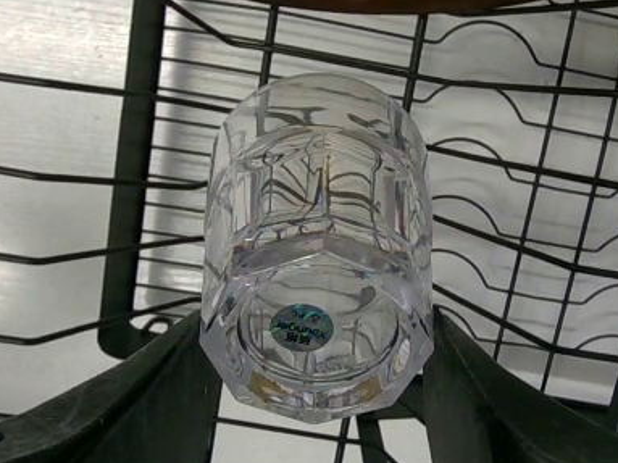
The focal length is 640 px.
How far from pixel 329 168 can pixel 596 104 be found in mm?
304

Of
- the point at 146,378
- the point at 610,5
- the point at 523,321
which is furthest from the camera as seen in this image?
the point at 523,321

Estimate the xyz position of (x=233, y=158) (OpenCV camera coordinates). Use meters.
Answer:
(-0.018, -0.017, 0.150)

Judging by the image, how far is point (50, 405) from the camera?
0.302ft

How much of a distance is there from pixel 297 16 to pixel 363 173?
0.895 feet

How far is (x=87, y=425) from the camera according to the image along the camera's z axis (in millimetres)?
82

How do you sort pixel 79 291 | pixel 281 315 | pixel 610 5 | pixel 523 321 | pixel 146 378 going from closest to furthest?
pixel 146 378 → pixel 281 315 → pixel 610 5 → pixel 523 321 → pixel 79 291

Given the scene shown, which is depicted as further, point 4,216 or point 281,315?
point 4,216

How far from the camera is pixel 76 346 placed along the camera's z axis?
44.3 centimetres

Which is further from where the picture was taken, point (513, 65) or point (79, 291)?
point (79, 291)

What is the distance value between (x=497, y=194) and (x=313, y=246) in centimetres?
29.1

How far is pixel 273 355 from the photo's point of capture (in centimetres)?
13.7

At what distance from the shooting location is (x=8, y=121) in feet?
1.365

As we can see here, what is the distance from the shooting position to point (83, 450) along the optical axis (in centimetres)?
7.6

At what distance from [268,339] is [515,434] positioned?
68 mm

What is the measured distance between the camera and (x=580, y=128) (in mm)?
383

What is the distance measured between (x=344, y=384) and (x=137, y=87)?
0.267 m

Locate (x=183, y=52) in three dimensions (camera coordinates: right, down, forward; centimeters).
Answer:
(-7.6, -10.9, 39.3)

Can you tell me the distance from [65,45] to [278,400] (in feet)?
1.112

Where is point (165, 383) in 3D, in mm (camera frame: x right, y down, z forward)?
(-24, 26, 108)

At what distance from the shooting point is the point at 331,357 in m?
0.138

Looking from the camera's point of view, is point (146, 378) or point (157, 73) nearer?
point (146, 378)

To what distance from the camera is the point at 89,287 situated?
1.425 ft
